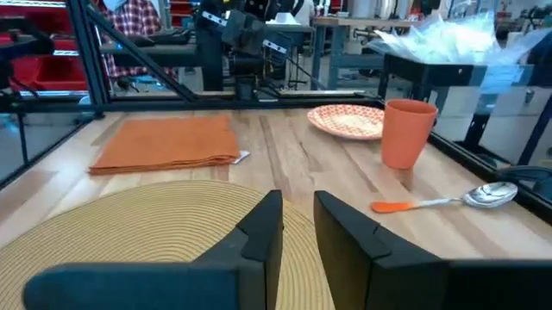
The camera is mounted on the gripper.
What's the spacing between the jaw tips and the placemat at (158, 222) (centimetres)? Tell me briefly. Looks like 28.1 centimeters.
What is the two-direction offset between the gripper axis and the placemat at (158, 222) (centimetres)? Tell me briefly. It's 15.1 centimeters to the left and 13.8 centimeters down.
